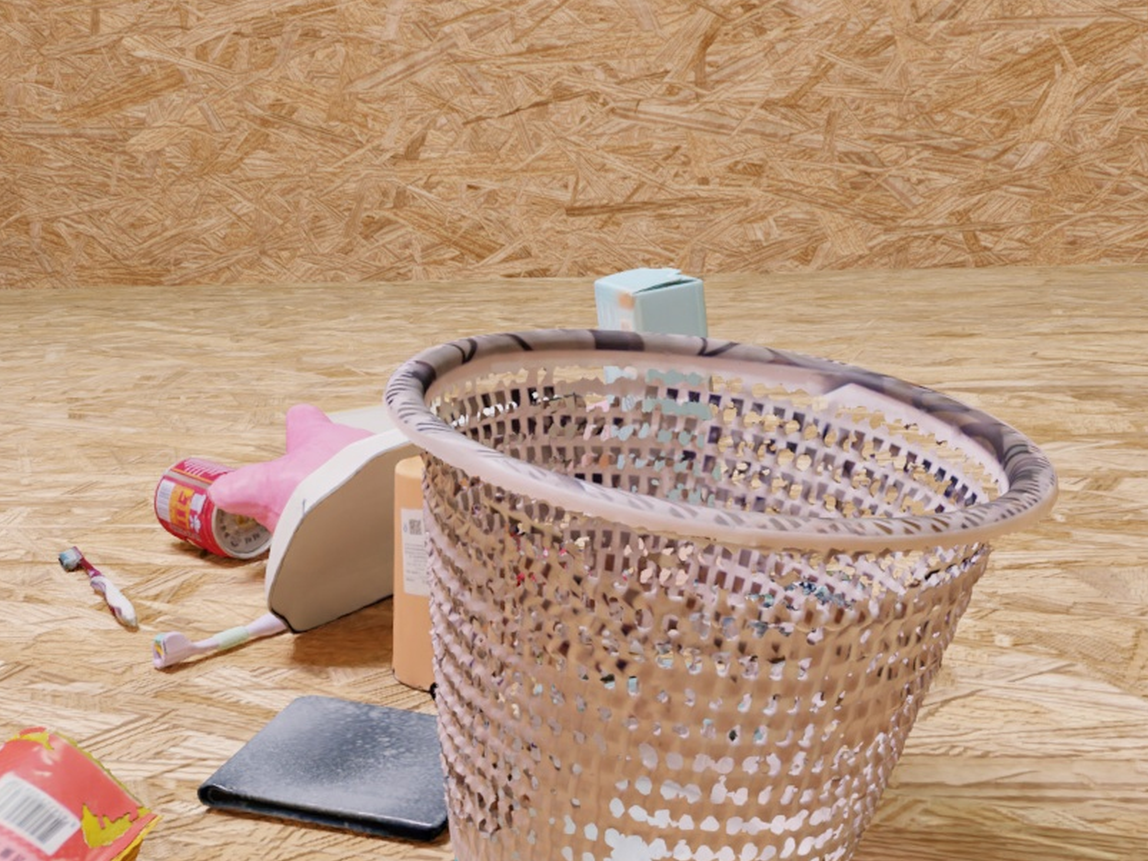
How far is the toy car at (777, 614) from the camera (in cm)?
73.0
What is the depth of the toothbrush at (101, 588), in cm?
92.4
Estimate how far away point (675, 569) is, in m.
0.857
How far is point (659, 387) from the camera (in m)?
0.845
